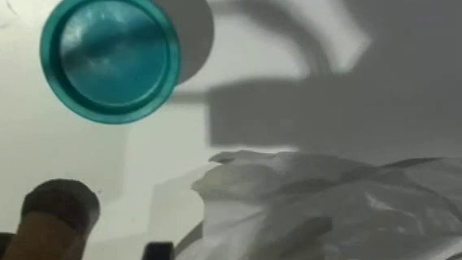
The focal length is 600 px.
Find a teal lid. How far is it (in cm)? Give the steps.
Location: (111, 53)
Opposite edges: (40, 54), (179, 54)
Apparent size = 179 - 40 = 139 px
Actual size: about 5.0 cm
Depth = focal length * actual size / apparent size = 600 * 5.0 / 139 = 21.6 cm
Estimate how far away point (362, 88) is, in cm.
28.4
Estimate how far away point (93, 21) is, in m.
0.216
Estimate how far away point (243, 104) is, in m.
0.284
